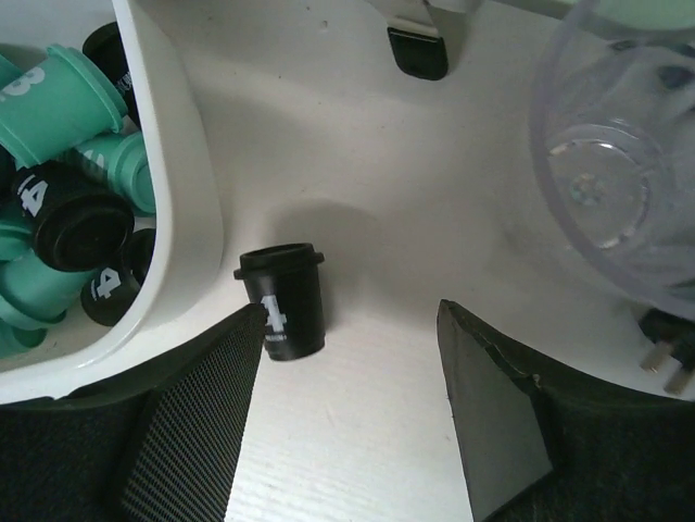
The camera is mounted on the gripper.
- Depth comparison between the surface at 152,370 and the surface at 26,110: which is farther?
- The surface at 26,110.
- Please tell me the depth of the surface at 11,333 as seen from the camera. Use centimeters.
- 18.5 centimeters.
- Tell me: the surface at 34,374 or the surface at 635,196, which is nearer the camera?
- The surface at 34,374.
- How far does the surface at 474,115 lie from the point of view of this shot (centimeters)?
- 17.6 centimeters.
- So how far away from us is the surface at 364,415 in this picture (centimeters)?
- 18.2 centimeters.
- Estimate the true distance between the surface at 11,333 and the surface at 34,374. Use centimeters.
- 6.8 centimeters.
- how far is the surface at 635,196 from the surface at 152,370 in real life
Use centimeters.
- 17.7 centimeters.
